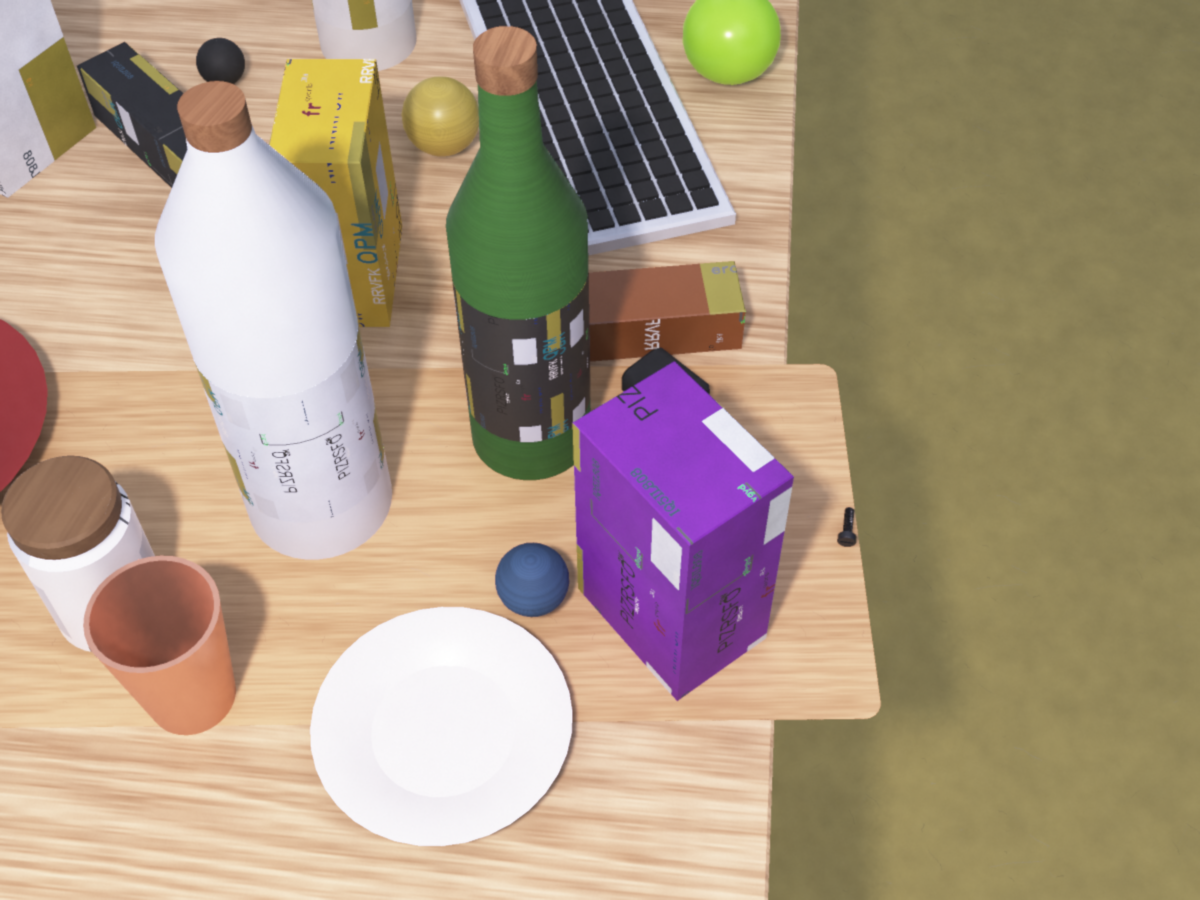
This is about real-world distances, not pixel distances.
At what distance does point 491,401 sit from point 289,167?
20.9 centimetres

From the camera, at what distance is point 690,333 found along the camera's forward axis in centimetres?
96.3

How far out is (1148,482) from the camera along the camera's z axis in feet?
6.258

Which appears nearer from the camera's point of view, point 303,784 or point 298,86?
point 303,784

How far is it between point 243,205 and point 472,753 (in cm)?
31.9

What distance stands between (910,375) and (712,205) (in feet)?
3.397

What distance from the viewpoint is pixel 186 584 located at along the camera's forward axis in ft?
2.590

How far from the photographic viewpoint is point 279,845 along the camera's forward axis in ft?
2.561

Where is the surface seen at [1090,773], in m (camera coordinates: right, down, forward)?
(0.552, 0.364, 1.670)

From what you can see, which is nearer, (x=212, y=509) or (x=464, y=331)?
(x=464, y=331)

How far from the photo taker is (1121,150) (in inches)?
89.66

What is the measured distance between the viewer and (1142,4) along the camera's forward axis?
8.168 ft

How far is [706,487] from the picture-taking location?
718mm

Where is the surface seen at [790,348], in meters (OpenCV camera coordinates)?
(0.263, -0.140, 2.044)

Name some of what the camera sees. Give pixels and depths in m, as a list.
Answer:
- bolt [847,532]: 0.882 m
- plate [441,726]: 0.816 m

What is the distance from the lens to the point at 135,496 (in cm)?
91.4

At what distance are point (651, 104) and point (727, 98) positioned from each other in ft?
0.214

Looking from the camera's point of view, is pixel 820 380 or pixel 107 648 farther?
pixel 820 380
